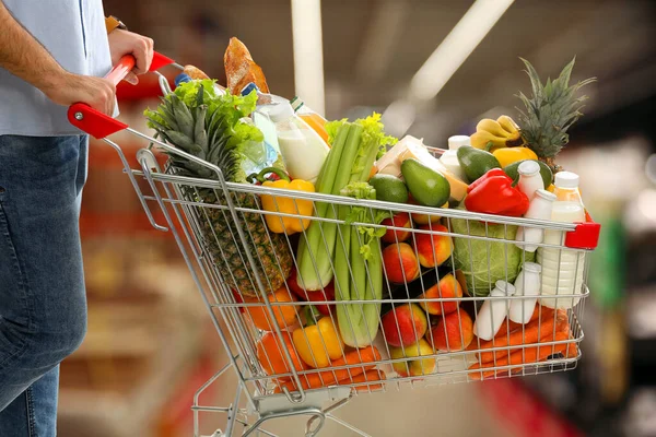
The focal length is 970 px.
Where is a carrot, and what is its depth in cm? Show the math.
Position in the image: (526, 357)
Edges: (469, 375), (574, 343)
Size in pixels = sqrt((574 - 469)^2 + (375 - 343)^2) = 110 px
Actual size: about 19.7 cm
Depth = focal length * actual size / size in pixels = 970 * 19.7 / 110 = 173.7 cm
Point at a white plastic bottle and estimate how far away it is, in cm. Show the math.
Position in the image: (562, 259)
Edges: (558, 307), (567, 172)
Size in pixels = sqrt((567 - 558)^2 + (307 - 172)^2) = 135 px
Actual size: about 23.6 cm
Depth = focal length * actual size / size in pixels = 970 * 23.6 / 135 = 169.6 cm
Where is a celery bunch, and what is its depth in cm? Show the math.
Position in the image: (325, 235)
Edges: (344, 340), (351, 123)
Size in pixels = sqrt((351 - 344)^2 + (340 - 123)^2) = 217 px
Actual size: about 37.0 cm
Depth = focal length * actual size / size in pixels = 970 * 37.0 / 217 = 165.4 cm
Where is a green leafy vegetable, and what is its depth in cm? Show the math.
Position in the image: (332, 180)
Edges: (304, 285), (374, 113)
Size in pixels = sqrt((374 - 304)^2 + (285 - 113)^2) = 186 px
Actual size: about 31.9 cm
Depth = focal length * actual size / size in pixels = 970 * 31.9 / 186 = 166.4 cm
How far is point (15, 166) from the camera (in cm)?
154.6
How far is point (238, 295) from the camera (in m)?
1.700
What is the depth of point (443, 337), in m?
1.705
